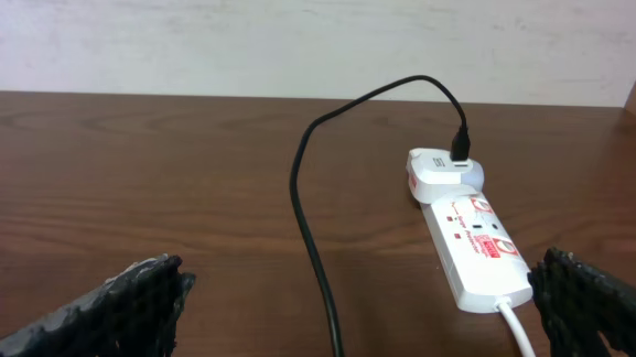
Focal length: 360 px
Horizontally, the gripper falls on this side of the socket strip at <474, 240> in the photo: left
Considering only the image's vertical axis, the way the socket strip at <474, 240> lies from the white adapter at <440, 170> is down.
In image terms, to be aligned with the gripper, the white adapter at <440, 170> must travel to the left.
